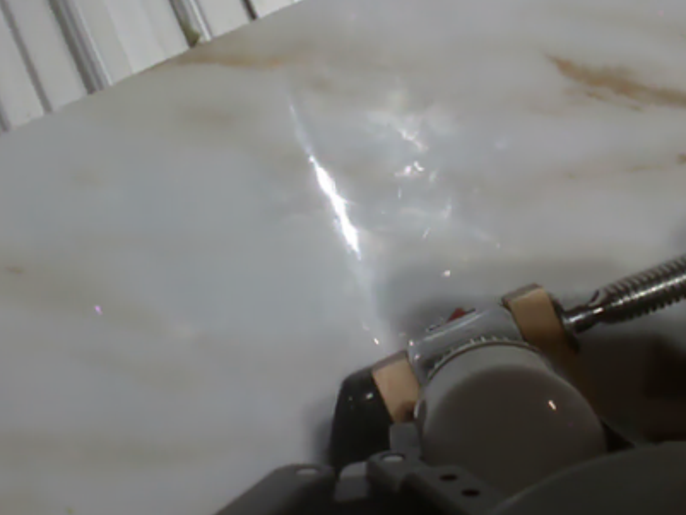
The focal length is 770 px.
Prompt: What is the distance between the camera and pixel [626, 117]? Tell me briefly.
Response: The camera sees pixel [626, 117] at a depth of 300 millimetres.

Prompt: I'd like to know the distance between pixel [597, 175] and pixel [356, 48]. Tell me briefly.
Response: The straight-line distance between pixel [597, 175] and pixel [356, 48] is 108 millimetres.

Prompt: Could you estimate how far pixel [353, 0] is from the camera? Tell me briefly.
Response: From the lens, pixel [353, 0] is about 307 millimetres away.

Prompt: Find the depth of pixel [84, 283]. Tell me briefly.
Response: Seen from the camera, pixel [84, 283] lies at a depth of 315 millimetres.

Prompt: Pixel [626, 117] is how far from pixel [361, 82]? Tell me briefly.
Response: Pixel [361, 82] and pixel [626, 117] are 105 millimetres apart.

